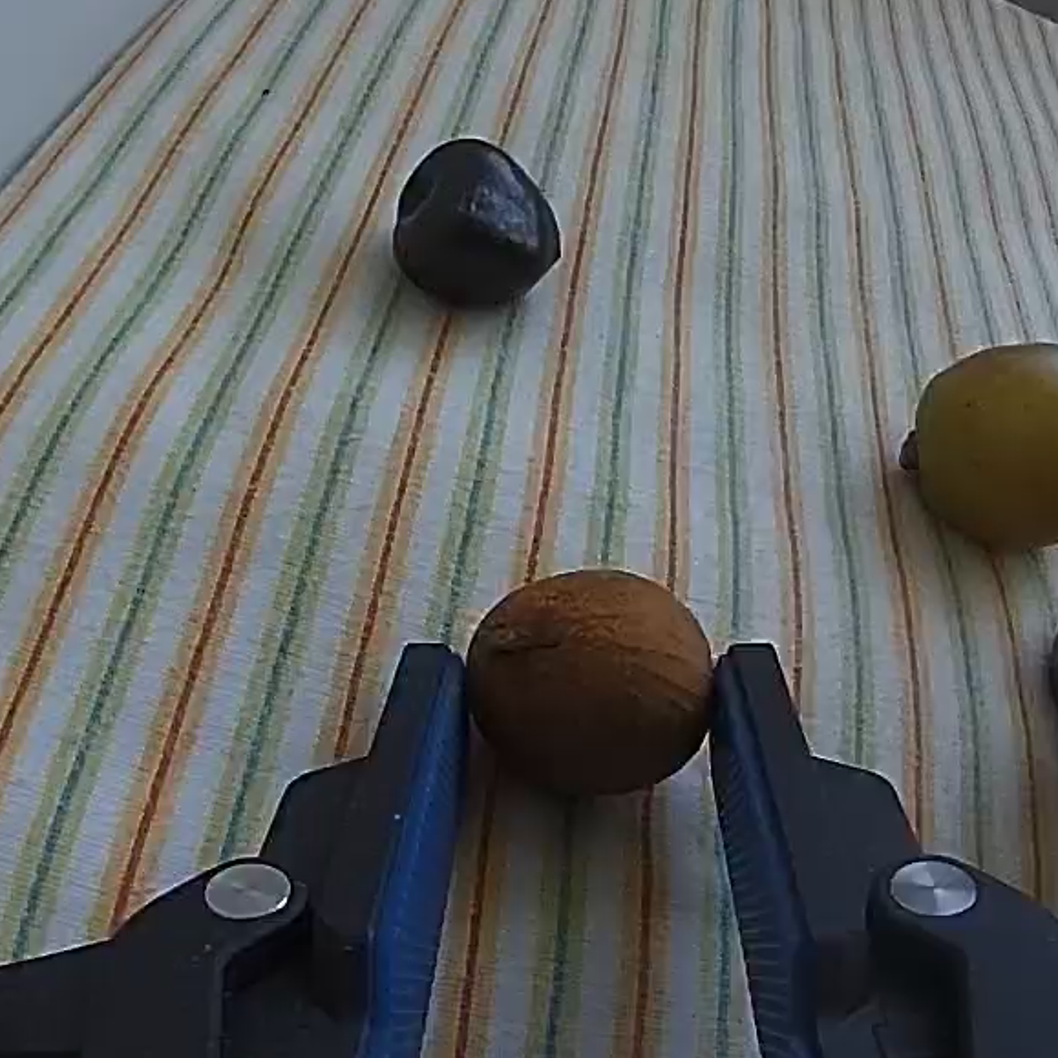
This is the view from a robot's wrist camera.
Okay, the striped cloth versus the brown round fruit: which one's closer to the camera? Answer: brown round fruit
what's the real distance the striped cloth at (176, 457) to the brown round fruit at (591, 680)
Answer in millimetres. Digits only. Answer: 63
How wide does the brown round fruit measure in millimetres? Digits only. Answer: 26
